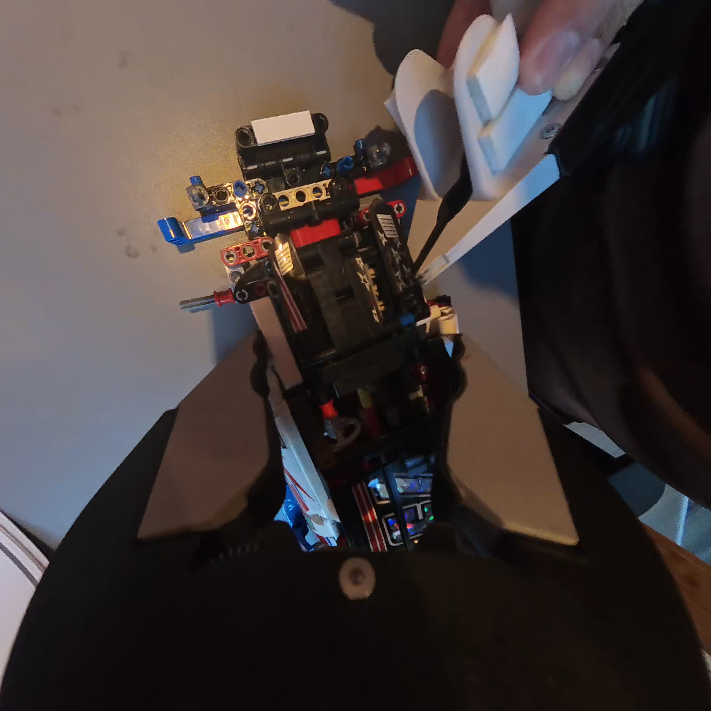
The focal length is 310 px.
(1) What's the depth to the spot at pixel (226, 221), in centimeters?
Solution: 14.5 centimeters
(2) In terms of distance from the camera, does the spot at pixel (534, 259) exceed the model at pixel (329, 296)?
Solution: yep
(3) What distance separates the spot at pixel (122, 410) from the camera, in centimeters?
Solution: 15.8 centimeters
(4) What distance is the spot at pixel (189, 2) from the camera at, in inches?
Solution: 5.1 inches
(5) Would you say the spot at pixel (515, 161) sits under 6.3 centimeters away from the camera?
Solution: nope
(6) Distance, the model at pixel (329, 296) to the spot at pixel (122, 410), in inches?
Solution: 4.8 inches
